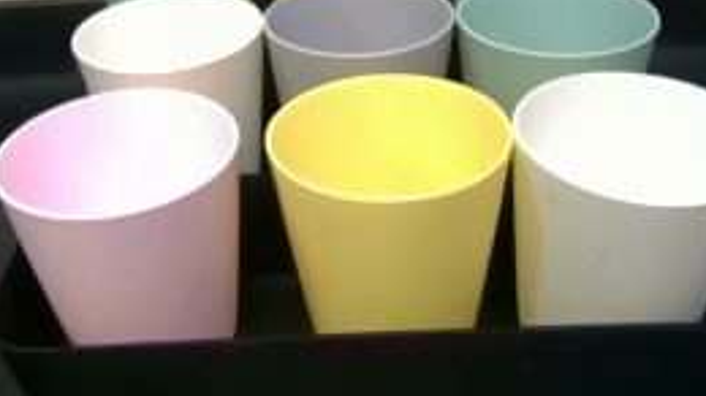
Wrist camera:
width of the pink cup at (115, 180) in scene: 6.7 centimeters
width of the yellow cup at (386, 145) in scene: 6.3 centimeters
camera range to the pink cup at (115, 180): 29.1 centimeters
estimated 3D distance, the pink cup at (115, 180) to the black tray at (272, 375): 8.3 centimeters
